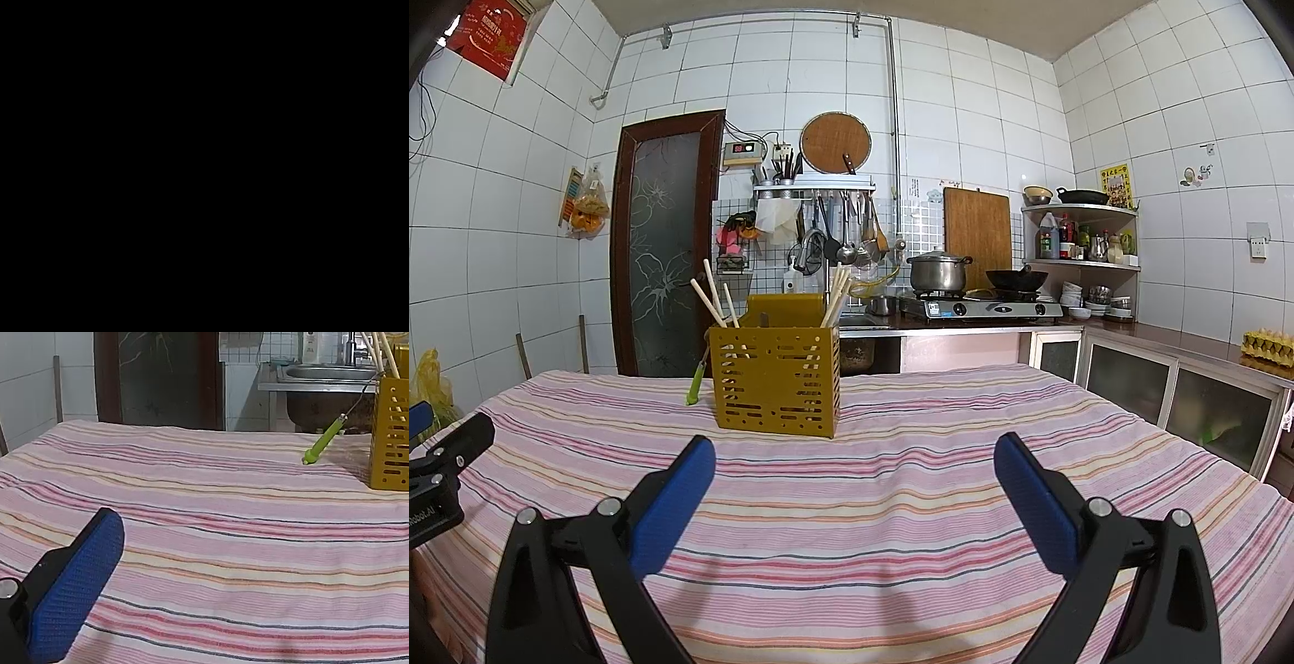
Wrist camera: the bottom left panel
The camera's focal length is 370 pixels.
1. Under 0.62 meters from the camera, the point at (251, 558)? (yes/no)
Yes.
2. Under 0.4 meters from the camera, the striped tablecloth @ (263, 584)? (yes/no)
Yes.
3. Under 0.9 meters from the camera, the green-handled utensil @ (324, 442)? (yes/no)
Yes.
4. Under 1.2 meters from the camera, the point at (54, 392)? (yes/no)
No.
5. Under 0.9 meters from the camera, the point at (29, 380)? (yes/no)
No.
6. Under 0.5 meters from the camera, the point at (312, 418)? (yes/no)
No.
